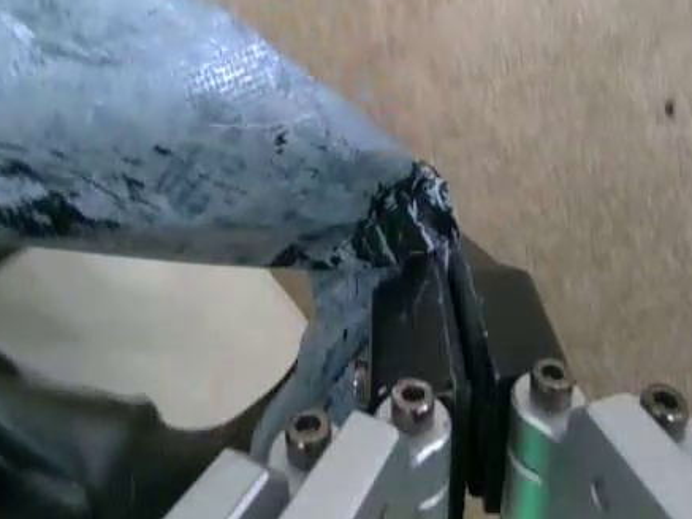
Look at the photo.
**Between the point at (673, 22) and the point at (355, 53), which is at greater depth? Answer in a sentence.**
When the point at (673, 22) and the point at (355, 53) are compared by camera distance, the farther is the point at (355, 53).

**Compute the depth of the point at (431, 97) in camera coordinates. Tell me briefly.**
The point at (431, 97) sits 34.5 cm from the camera.

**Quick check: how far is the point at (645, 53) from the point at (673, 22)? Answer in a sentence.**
Taking depth into account, the point at (645, 53) and the point at (673, 22) are 2.2 cm apart.

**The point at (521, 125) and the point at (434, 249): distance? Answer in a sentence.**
The point at (521, 125) and the point at (434, 249) sit about 21.4 cm from each other.

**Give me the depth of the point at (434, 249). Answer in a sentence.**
The estimated depth of the point at (434, 249) from the camera is 12.7 cm.

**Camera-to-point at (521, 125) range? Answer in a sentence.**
Looking through the camera, the point at (521, 125) is about 31.2 cm away.

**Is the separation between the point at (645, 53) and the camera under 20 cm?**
no

